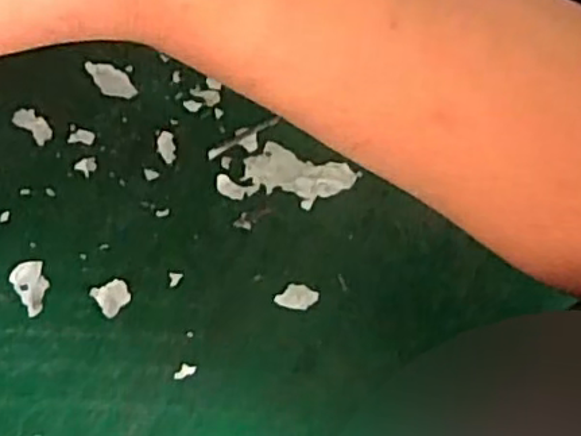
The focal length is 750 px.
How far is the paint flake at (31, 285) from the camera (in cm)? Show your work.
Endpoints: (28, 260), (28, 317)
True span ≈ 5.0 cm
Apparent span = 317 − 260 = 57 px
Depth = focal length × true span / apparent span = 750 × 5.0 / 57 = 65.8 cm
